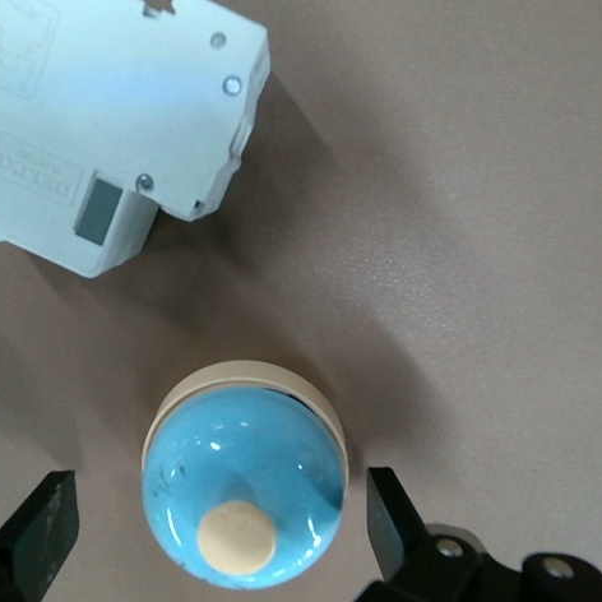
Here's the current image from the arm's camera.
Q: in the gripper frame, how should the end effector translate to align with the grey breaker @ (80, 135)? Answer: 27mm left and 101mm up
